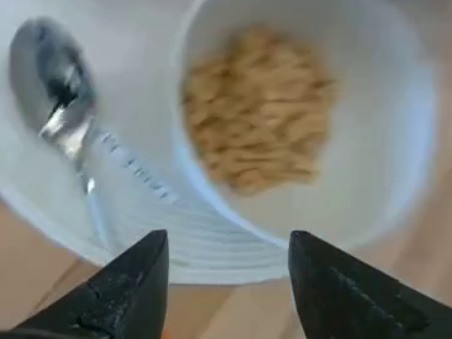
<question>To get the tool pointing straight at the spoon at 58,78, which way do I go and by how much?
A) left: 0.081 m / up: 0.030 m
B) right: 0.081 m / up: 0.030 m
C) left: 0.081 m / down: 0.030 m
D) right: 0.081 m / down: 0.030 m</question>
<answer>A</answer>
<question>How far does the hand have to reach forward to get level with the spoon at 58,78?
A) 0.059 m
B) 0.029 m
C) 0.122 m</question>
<answer>C</answer>
